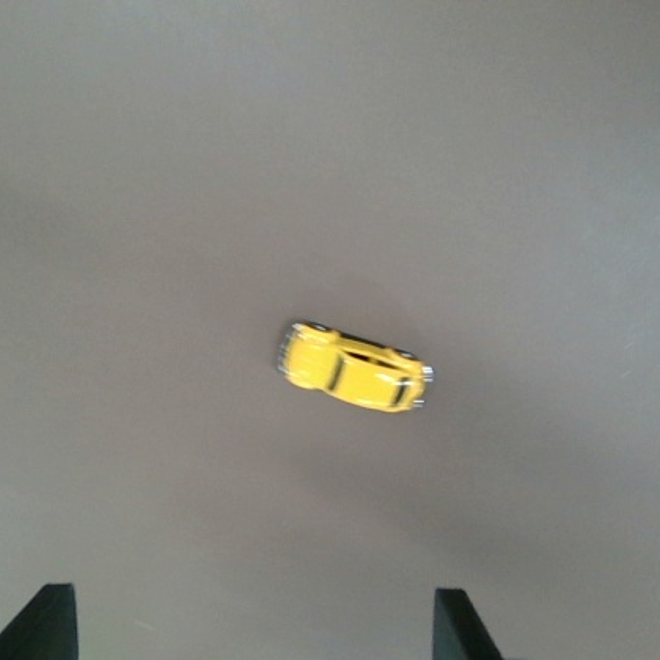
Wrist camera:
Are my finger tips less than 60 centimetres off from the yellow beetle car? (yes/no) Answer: Yes
